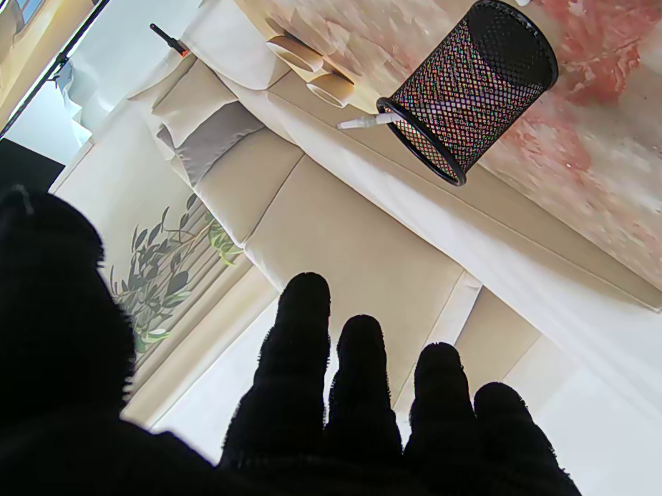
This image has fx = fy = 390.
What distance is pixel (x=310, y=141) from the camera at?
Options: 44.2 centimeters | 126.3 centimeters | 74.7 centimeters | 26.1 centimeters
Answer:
74.7 centimeters
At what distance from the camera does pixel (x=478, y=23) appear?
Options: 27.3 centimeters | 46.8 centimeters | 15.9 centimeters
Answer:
27.3 centimeters
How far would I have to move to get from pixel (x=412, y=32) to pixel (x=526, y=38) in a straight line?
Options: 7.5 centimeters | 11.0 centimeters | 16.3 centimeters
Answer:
16.3 centimeters
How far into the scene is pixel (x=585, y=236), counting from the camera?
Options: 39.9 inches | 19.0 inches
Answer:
19.0 inches
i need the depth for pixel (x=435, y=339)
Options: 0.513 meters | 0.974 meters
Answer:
0.513 meters
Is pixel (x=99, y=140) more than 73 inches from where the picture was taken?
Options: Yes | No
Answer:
No
